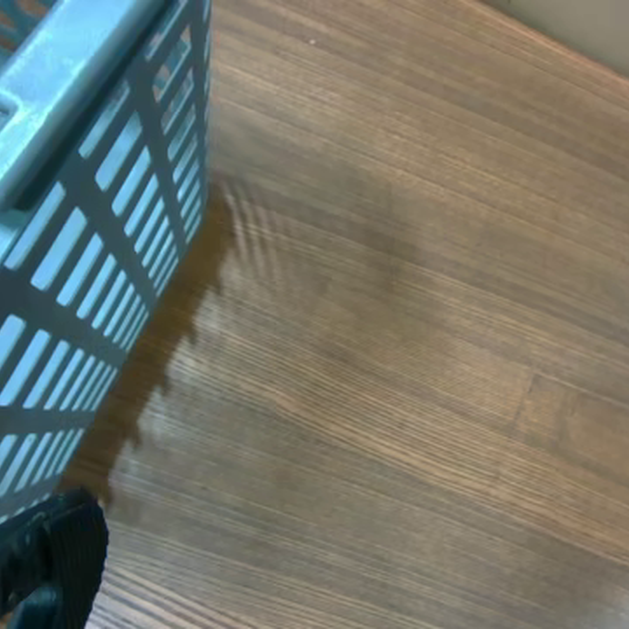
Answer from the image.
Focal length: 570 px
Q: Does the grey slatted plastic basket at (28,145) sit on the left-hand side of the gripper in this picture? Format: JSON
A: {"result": true}
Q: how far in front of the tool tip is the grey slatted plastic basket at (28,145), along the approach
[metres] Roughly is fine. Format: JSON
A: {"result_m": 0.04}
